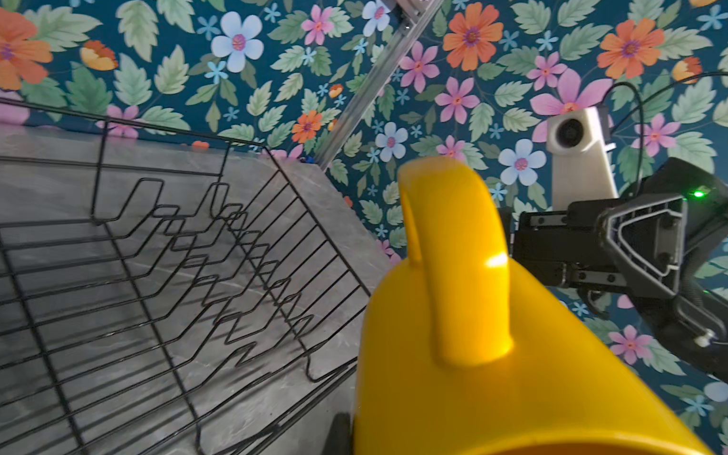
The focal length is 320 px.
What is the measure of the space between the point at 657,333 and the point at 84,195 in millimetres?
620

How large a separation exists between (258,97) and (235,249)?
0.305 m

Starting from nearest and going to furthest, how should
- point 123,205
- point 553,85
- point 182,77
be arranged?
point 123,205 → point 182,77 → point 553,85

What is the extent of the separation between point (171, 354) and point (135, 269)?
0.105 m

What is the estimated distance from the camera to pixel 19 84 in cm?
38.6

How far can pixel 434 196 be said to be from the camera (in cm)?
7.3

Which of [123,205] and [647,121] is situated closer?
[123,205]

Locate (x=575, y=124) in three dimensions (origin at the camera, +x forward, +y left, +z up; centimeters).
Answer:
(26.7, -17.5, 7.8)

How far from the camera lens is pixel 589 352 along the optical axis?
6.5 cm

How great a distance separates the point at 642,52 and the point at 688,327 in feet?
1.654

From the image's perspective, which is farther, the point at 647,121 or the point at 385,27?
the point at 385,27

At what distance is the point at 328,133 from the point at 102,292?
24.78 inches

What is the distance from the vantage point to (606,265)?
0.256 m

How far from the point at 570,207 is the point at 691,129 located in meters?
0.469

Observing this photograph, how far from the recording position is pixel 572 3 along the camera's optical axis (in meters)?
0.603

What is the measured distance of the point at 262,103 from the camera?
64.5cm

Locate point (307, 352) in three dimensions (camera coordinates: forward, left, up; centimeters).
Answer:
(39.8, 7.2, -15.0)

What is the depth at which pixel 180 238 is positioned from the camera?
42.6 cm

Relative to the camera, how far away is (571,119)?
10.58 inches

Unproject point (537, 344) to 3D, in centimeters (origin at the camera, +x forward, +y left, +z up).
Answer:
(6.6, -3.7, -2.4)

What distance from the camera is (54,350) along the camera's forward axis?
0.265 m

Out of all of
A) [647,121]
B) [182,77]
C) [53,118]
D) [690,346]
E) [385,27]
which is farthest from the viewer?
[385,27]

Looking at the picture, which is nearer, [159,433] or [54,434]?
[54,434]
